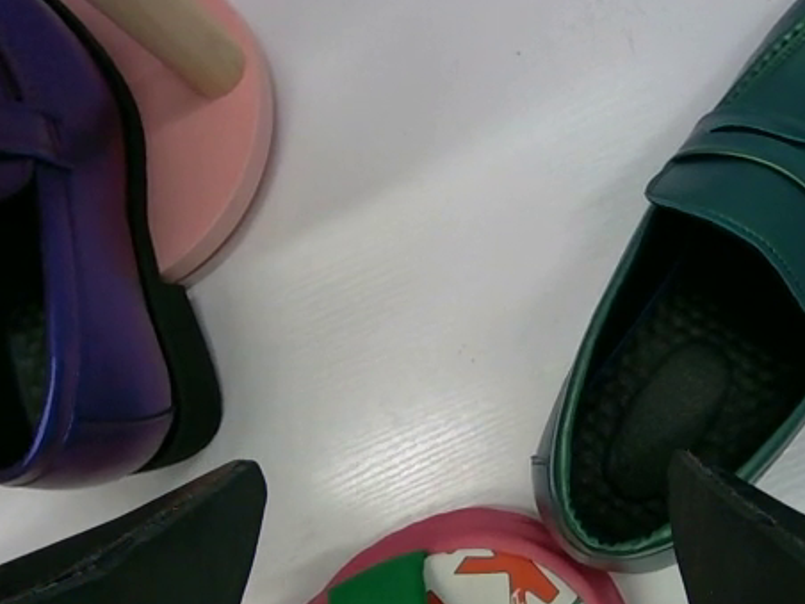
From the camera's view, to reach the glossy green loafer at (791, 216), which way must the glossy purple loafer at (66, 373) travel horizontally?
right

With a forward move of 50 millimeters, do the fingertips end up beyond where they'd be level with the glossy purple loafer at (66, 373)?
no

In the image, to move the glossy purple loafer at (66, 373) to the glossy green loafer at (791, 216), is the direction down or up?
up

